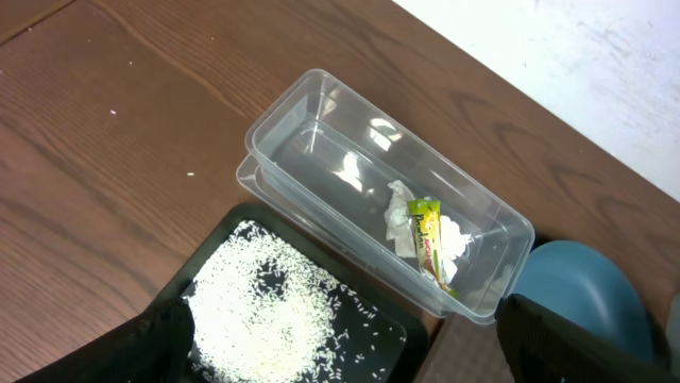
Input: In this picture, how far from the camera is point (70,257)?
Output: 375 mm.
Input: How far into the scene is point (419,263), counting from the camera?
Output: 415 mm.
Input: Please report the distance between the lens and point (226,121).
Output: 469 mm.
Input: I'm wondering how far point (419,263) is from point (210,127).
Output: 322 mm.
Input: How much farther than point (37,180) is point (584,90) from the camera?
Output: 149 mm.
